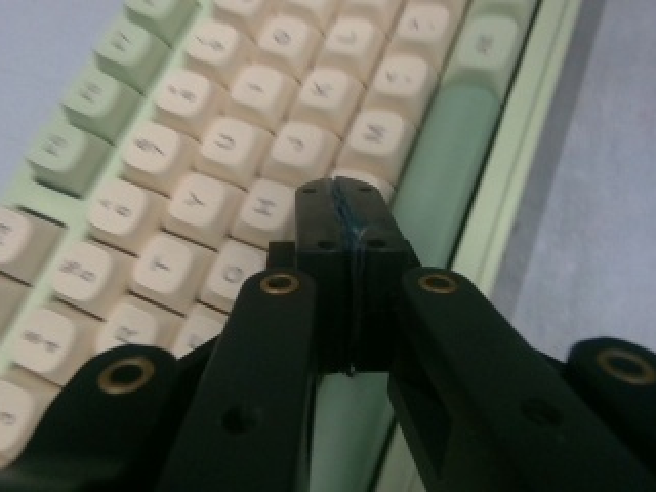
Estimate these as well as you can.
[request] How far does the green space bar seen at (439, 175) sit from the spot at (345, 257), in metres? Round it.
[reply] approximately 0.04 metres
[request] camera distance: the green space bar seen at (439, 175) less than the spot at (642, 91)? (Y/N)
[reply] Y
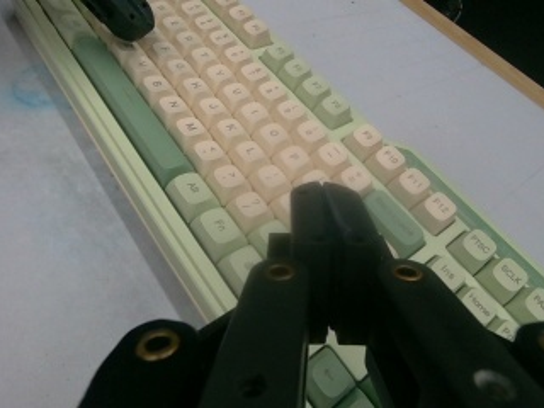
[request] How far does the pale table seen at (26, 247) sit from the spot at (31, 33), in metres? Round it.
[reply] approximately 0.15 metres
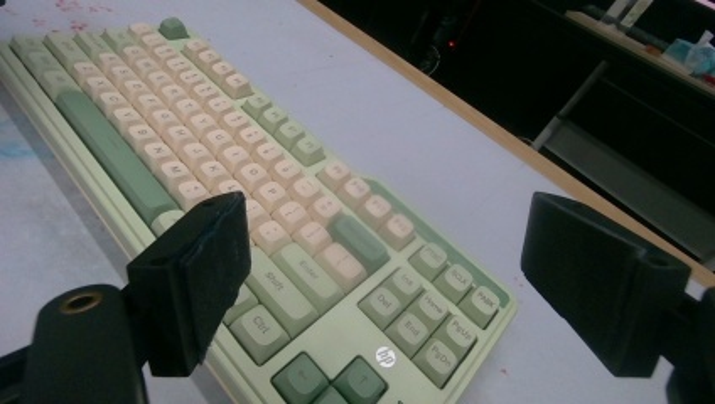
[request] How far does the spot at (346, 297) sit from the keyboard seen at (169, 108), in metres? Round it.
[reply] approximately 0.18 metres
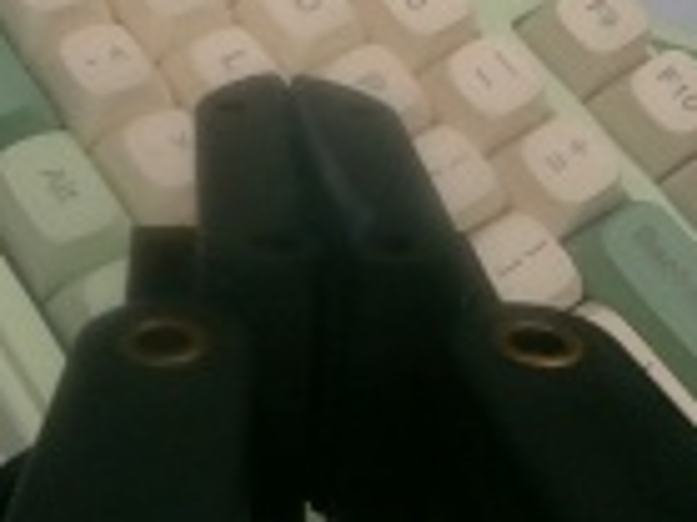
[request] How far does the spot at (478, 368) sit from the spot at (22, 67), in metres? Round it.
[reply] approximately 0.12 metres
